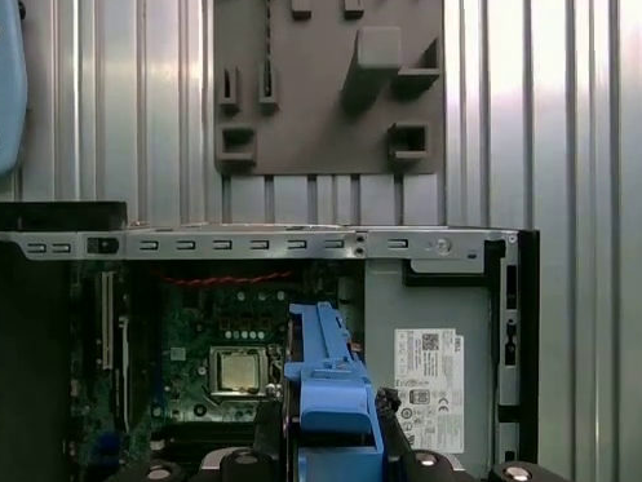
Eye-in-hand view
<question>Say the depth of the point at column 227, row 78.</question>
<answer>Approximately 17.5 in</answer>
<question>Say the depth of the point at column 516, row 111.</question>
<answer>Approximately 18.6 in</answer>
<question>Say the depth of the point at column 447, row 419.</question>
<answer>Approximately 12.7 in</answer>
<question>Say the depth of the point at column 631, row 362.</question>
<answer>Approximately 19.1 in</answer>
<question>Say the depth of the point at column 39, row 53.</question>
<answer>Approximately 18.0 in</answer>
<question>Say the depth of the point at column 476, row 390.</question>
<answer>Approximately 12.7 in</answer>
